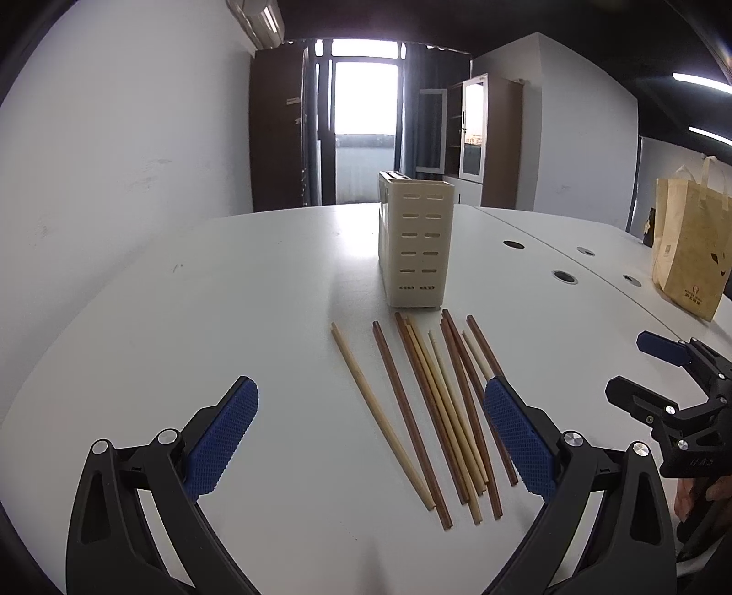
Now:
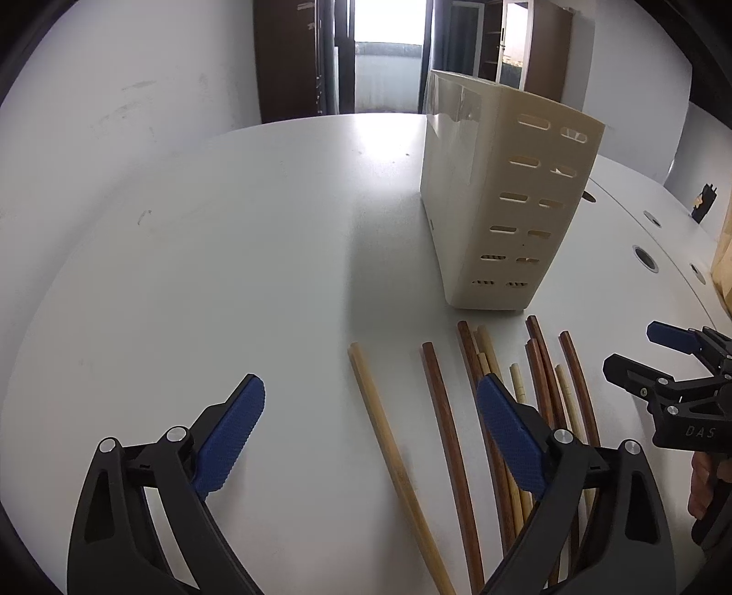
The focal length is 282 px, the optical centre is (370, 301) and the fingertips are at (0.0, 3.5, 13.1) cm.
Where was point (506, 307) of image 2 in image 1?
[427, 305]
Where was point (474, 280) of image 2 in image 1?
[400, 286]
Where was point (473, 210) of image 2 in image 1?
[391, 246]
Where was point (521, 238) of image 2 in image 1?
[420, 257]
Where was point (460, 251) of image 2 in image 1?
[390, 270]
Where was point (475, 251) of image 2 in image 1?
[395, 268]
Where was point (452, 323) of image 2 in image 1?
[391, 314]
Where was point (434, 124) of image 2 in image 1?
[379, 208]
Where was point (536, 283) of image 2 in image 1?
[441, 287]
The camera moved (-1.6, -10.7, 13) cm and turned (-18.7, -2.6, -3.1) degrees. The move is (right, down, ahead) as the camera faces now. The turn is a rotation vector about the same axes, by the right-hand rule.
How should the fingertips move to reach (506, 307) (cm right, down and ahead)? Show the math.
In image 1: (427, 305)
Lens distortion: small
With the camera's turn undone = (427, 305) rotated by (18.7, 2.6, 3.1) degrees = (446, 213)
Shift in y = 213 - 307 = -94 px
Pixels from centre = 213 - 301 = -88 px
Depth = (focal length * move down - pixels from centre * move ahead) / shift = (282 * (-10.7) - (-88) * 13) / (-94) = (-3017.4 - (-1144)) / (-94) = -1873.4 / (-94) = 19.9 cm
Right of the camera ~ 10.4 cm
Down from the camera ~ 0.4 cm
From the fingertips = (right, down, depth) - fingertips = (10.4, 0.4, 19.9) - (0.0, 3.5, 13.1) = (10.4, -3.1, 6.8) cm
Between the fingers? no
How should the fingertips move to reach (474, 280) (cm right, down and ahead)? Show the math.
In image 1: (400, 286)
Lens distortion: small
With the camera's turn undone = (400, 286) rotated by (18.7, 2.6, 3.1) degrees = (419, 190)
Shift in y = 190 - 280 = -90 px
Pixels from centre = 190 - 301 = -111 px
Depth = (focal length * move down - pixels from centre * move ahead) / shift = (282 * (-10.7) - (-111) * 13) / (-90) = (-3017.4 - (-1443)) / (-90) = -1574.4 / (-90) = 17.5 cm
Right of the camera ~ 6.8 cm
Down from the camera ~ -1.4 cm
From the fingertips = (right, down, depth) - fingertips = (6.8, -1.4, 17.5) - (0.0, 3.5, 13.1) = (6.8, -4.9, 4.4) cm
Between the fingers? no
